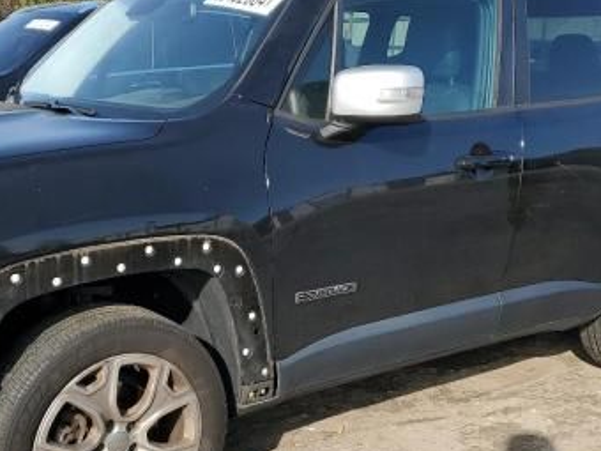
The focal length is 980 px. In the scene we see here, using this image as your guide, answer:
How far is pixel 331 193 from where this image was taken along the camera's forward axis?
3495 millimetres

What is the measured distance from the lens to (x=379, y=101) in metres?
3.35

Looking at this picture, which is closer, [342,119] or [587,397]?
[342,119]

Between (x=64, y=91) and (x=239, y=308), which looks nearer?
(x=239, y=308)

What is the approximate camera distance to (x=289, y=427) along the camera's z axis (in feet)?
14.6

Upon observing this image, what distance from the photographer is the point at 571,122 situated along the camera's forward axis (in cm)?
439

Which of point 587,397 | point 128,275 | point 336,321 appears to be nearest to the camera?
point 128,275

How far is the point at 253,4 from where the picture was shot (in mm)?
3717

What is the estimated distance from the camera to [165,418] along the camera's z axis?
130 inches

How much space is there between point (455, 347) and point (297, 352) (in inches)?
33.5

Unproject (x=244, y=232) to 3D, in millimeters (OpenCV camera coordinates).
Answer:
(-187, 24, 3270)

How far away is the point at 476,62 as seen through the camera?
4137mm

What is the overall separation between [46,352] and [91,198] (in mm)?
490

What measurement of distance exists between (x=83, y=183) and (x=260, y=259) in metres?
0.68

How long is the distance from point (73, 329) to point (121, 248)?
0.97ft

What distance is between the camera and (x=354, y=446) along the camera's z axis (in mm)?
4237

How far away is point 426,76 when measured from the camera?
3.97 metres

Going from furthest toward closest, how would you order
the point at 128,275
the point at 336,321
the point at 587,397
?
1. the point at 587,397
2. the point at 336,321
3. the point at 128,275

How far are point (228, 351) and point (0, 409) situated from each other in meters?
0.84

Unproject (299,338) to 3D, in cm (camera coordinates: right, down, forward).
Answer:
(0, 41, 353)

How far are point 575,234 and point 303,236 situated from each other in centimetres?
157

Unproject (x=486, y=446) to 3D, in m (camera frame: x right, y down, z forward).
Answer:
(0.81, 0.96, 4.29)

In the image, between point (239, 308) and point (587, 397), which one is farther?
point (587, 397)
